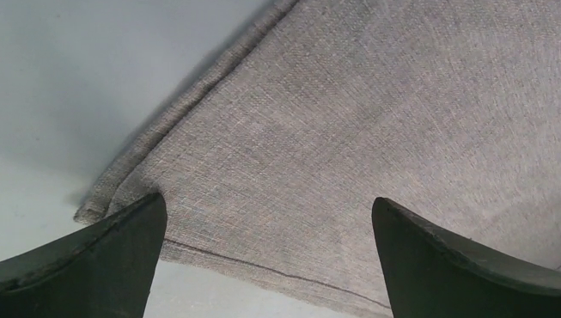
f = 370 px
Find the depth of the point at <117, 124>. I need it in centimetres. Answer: roughly 12.1 centimetres
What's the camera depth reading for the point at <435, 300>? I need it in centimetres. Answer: roughly 9.3 centimetres
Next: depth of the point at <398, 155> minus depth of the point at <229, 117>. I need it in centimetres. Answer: roughly 5.3 centimetres
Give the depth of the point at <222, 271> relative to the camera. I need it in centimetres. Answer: roughly 19.6 centimetres
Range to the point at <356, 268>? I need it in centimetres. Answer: roughly 25.4 centimetres
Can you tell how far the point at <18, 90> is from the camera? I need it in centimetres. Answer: roughly 10.3 centimetres
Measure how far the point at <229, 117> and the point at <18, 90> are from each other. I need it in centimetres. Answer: roughly 6.6 centimetres
